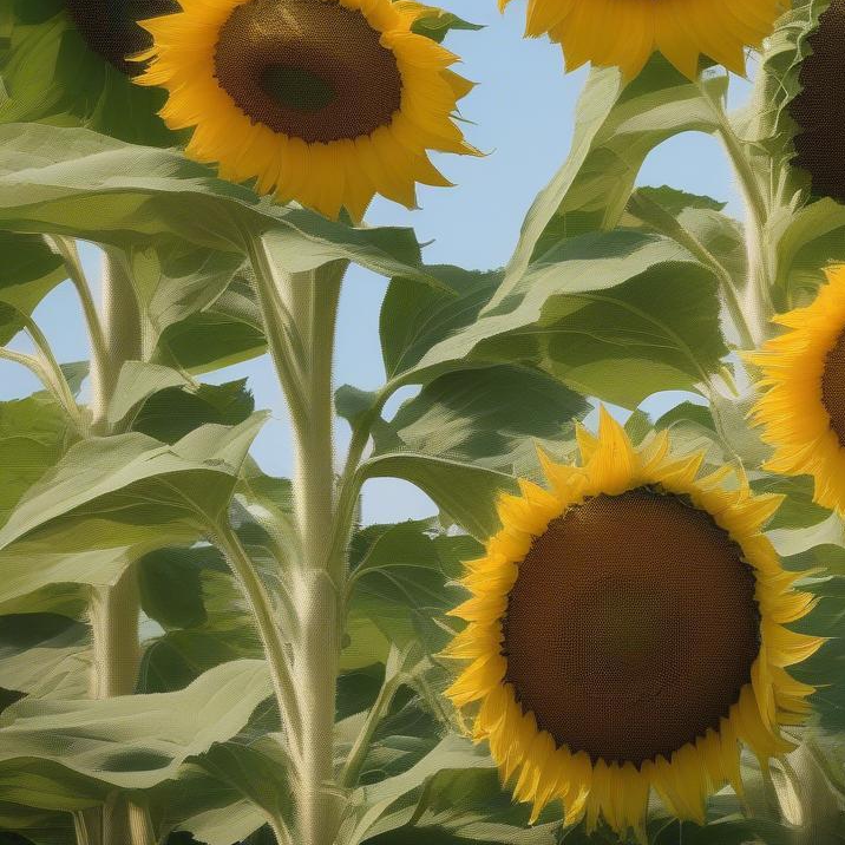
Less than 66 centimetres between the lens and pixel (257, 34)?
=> No
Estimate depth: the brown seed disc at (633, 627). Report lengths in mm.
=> The camera is 1423 millimetres from the brown seed disc at (633, 627).
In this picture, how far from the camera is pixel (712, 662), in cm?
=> 144.1 centimetres.
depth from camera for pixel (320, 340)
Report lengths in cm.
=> I'd say 179.3 centimetres.
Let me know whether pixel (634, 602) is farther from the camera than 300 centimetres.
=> No
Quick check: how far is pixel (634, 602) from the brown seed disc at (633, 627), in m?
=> roughly 0.014 metres
